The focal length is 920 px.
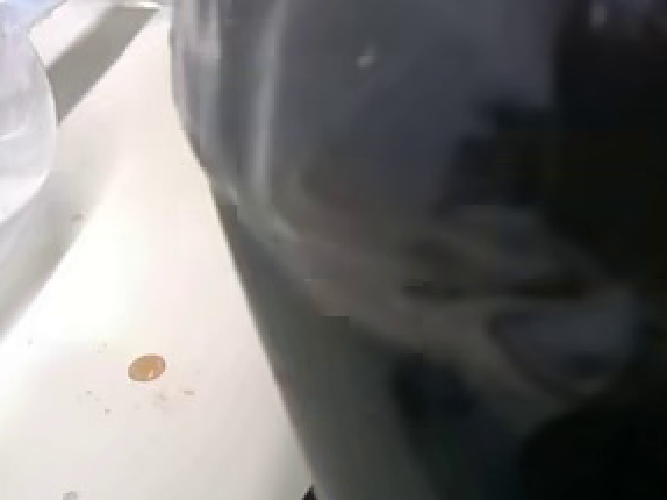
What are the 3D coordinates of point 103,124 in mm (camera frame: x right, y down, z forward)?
(-55, -31, 235)

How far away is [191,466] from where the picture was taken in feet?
0.52

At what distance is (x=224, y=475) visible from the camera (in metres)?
0.15

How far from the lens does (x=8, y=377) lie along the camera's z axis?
0.18m

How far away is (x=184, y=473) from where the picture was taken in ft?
0.51

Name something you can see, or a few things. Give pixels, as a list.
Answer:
- drink (637, 382)

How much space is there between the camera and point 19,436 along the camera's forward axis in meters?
0.17

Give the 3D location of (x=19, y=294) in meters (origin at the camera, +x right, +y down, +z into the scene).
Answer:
(-0.061, 0.009, 0.194)

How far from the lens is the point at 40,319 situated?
188 mm

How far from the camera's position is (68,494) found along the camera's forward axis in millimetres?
156

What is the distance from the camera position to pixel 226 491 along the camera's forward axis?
0.501 feet
